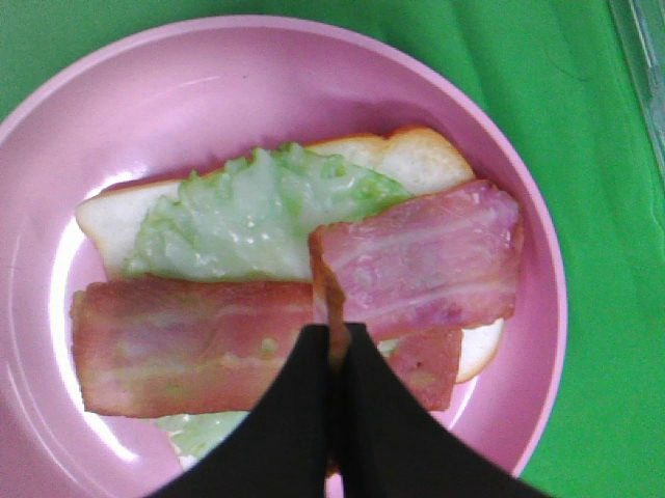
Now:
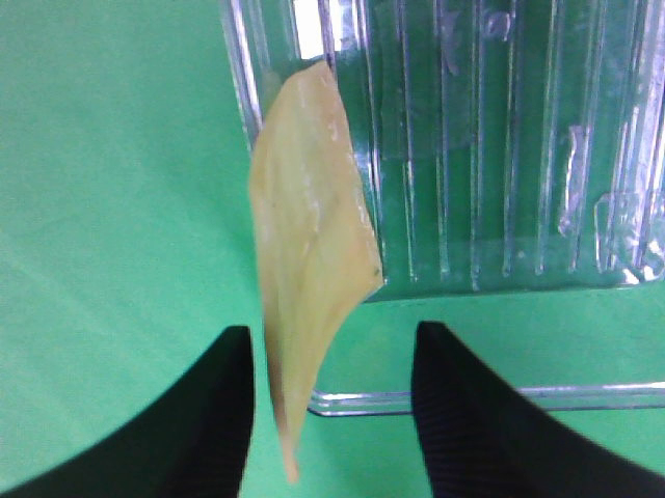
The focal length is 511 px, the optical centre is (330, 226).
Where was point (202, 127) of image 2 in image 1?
out of view
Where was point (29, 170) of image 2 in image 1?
out of view
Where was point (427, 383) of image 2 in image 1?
on the gripper
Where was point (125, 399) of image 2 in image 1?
out of view
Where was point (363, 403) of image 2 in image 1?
out of view
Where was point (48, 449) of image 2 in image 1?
out of view
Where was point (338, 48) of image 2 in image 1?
out of view
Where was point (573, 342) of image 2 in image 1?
out of view
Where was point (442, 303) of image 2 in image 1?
out of view
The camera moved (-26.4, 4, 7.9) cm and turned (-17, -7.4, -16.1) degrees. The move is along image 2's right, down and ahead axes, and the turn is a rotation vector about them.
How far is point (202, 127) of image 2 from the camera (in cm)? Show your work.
Same point in image 1: out of view, so can't triangulate
Depth by eye ≈ 17.1 cm
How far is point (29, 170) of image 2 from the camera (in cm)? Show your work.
Same point in image 1: out of view, so can't triangulate
Depth by eye ≈ 18.3 cm
